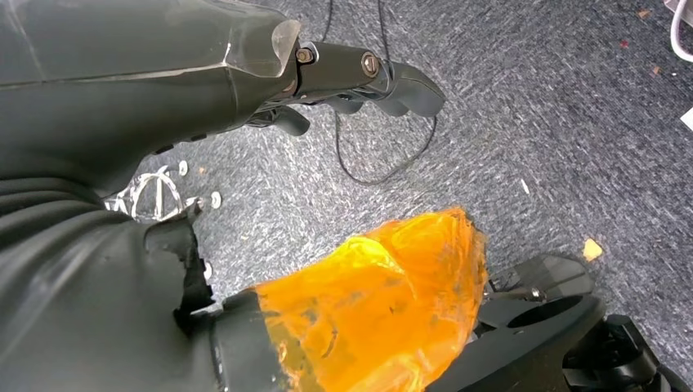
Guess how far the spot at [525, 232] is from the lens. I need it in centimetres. Approximately 56.3 cm
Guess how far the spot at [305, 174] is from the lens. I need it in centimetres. Approximately 82.7 cm
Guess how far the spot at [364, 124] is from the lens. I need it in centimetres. Approximately 74.4 cm
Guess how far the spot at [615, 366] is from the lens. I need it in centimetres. Approximately 16.6 cm
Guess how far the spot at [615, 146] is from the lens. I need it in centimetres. Approximately 49.7 cm
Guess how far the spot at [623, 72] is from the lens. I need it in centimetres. Approximately 49.5 cm
